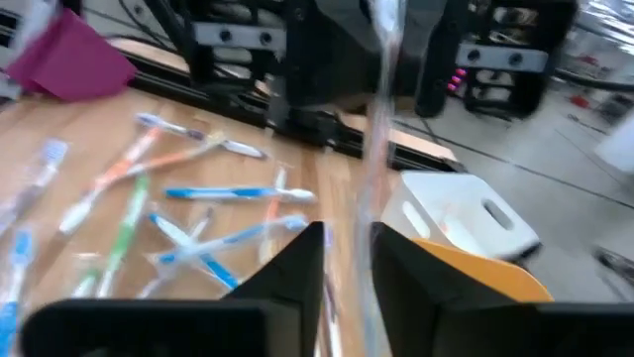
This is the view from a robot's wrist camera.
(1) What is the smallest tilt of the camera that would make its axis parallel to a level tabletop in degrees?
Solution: 35
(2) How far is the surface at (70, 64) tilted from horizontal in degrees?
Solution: 71
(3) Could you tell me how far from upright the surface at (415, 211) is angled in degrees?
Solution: 1
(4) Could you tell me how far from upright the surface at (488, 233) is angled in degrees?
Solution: 44
